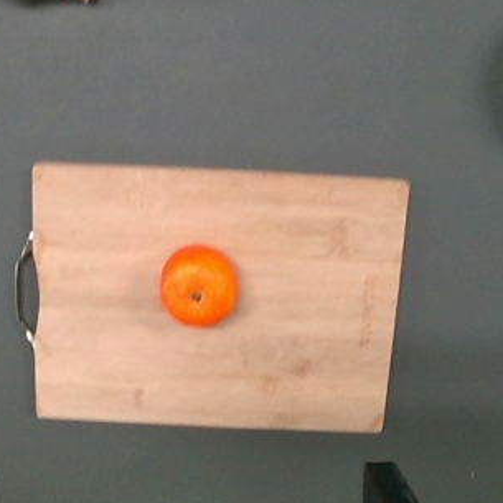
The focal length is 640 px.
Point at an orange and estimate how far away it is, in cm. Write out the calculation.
Location: (198, 281)
Edge pixels: (198, 244), (198, 325)
Size in pixels = 325 - 244 = 81 px
Real size ≈ 6.9 cm
Distance from the camera = focal length × real size / size in pixels = 640 × 6.9 / 81 = 54.5 cm
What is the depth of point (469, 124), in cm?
56.4
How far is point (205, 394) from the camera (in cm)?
60.3
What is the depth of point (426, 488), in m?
0.633
